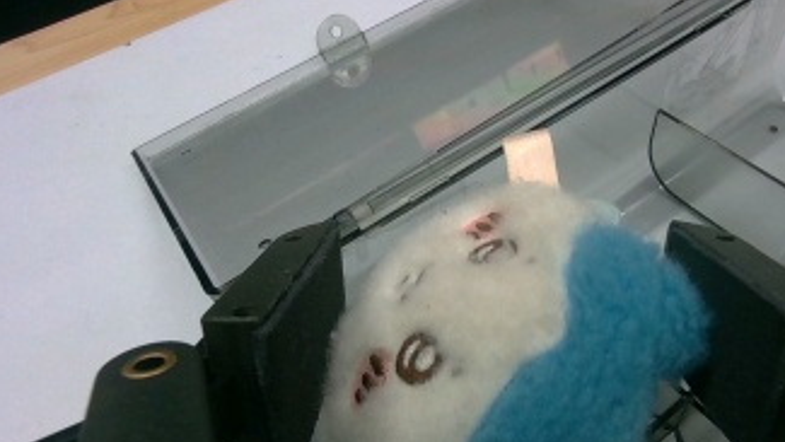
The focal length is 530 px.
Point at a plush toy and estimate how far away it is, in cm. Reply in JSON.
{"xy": [522, 322], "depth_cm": 6.6}
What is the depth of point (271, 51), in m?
0.232
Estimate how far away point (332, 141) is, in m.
0.191
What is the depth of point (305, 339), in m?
0.074
